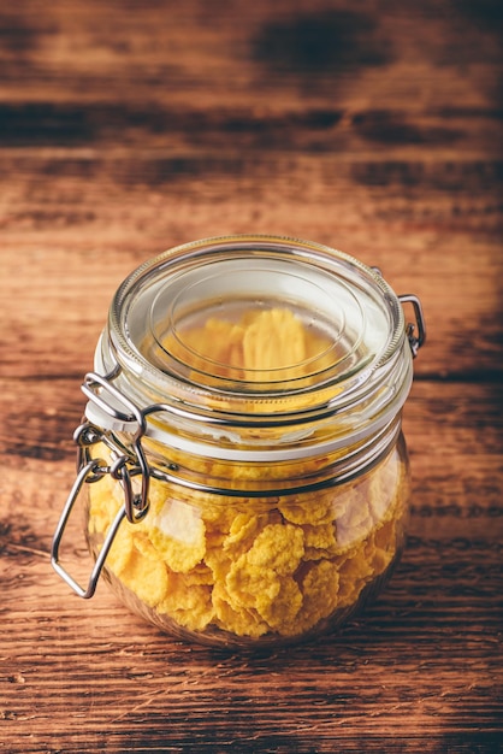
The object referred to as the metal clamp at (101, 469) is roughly 7.1 centimeters long.
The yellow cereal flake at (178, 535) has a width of 2.2 centimeters.
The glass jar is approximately 10.3 centimeters in width.
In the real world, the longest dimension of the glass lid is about 9.8 centimeters.
